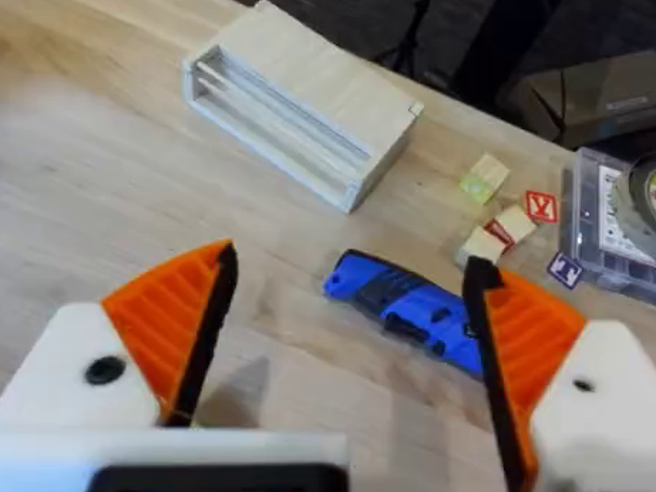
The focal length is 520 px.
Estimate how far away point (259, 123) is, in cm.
47.4
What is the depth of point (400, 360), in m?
0.41
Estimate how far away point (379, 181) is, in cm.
48.2
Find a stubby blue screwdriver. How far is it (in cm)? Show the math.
Location: (407, 313)
Endpoints: (400, 336), (430, 281)
Apparent size = √((430 − 400)² + (336 − 281)²) = 63 px
Physical size ≈ 4.9 cm
Distance from the camera = focal length × physical size / apparent size = 520 × 4.9 / 63 = 40.4 cm
